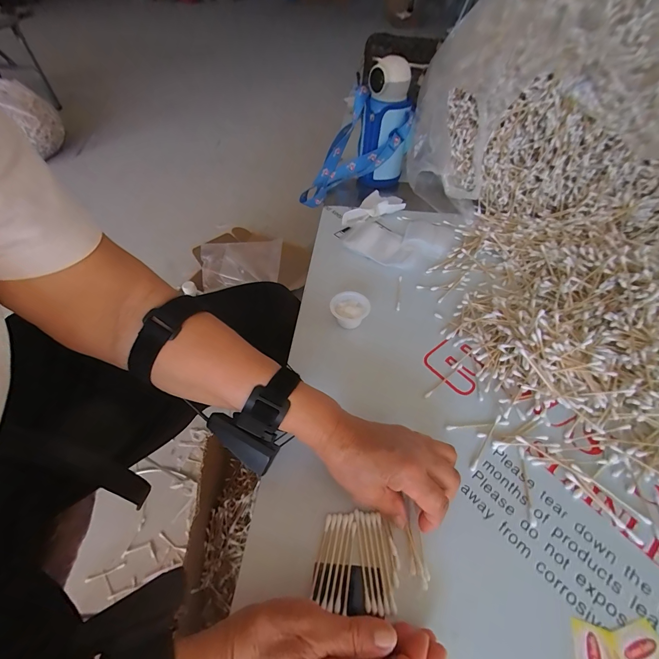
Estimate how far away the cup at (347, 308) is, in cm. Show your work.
Opposite edges: (329, 307), (370, 307)
Physical size: about 5.8 cm
Size in the image = 370 - 329 = 41 px
Focal length: about 320 px
Depth = focal length * physical size / size in the image = 320 * 5.8 / 41 = 45.3 cm
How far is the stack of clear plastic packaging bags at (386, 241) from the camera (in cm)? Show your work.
Opposite edges: (347, 211), (441, 258)
Physical size: about 19.0 cm
Size in the image = sqrt((441 - 347)^2 + (258 - 211)^2) = 105 px
Depth = focal length * physical size / size in the image = 320 * 19.0 / 105 = 57.9 cm
